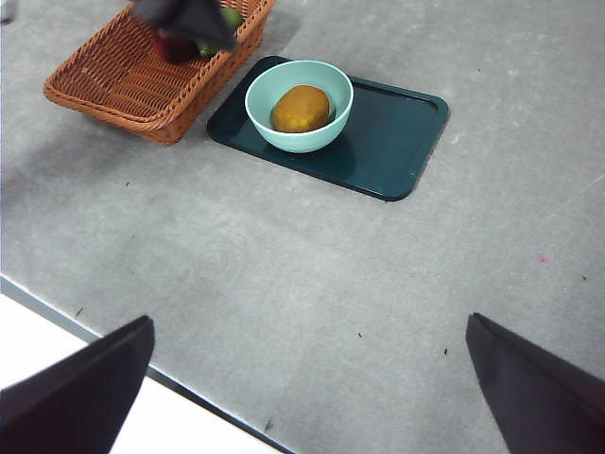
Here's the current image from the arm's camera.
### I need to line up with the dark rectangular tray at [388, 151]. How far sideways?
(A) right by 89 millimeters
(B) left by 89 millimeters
A

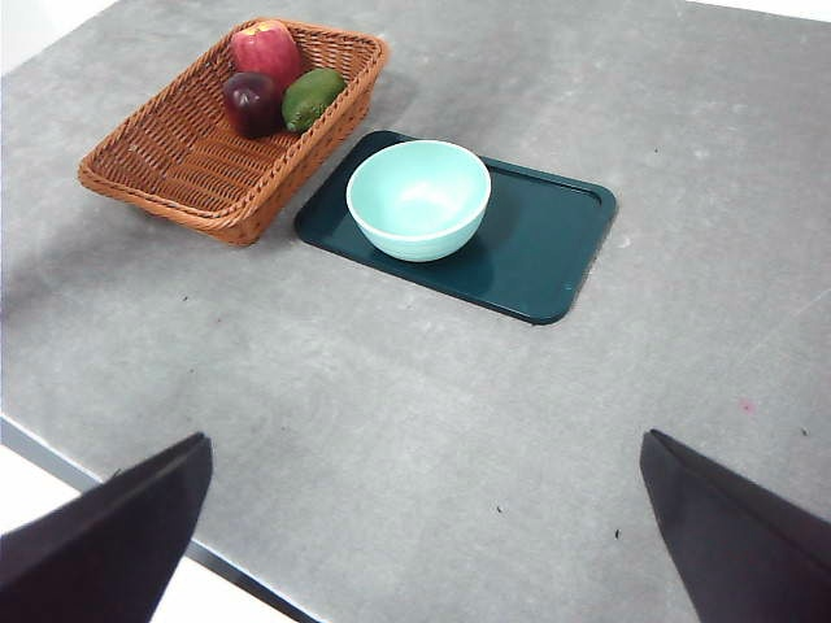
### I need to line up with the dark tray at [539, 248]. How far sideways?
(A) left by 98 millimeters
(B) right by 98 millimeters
B

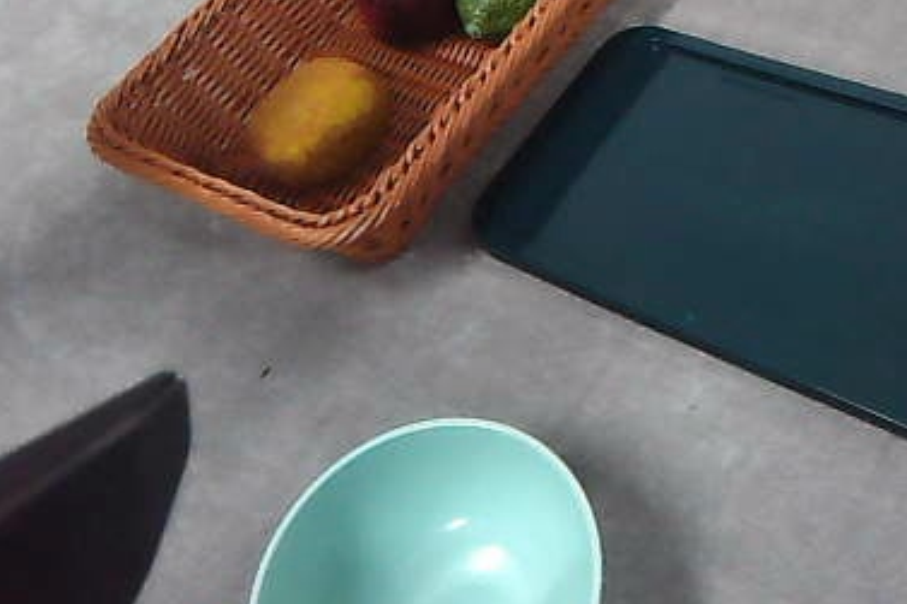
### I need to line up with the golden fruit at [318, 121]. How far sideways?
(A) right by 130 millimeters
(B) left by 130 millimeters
B

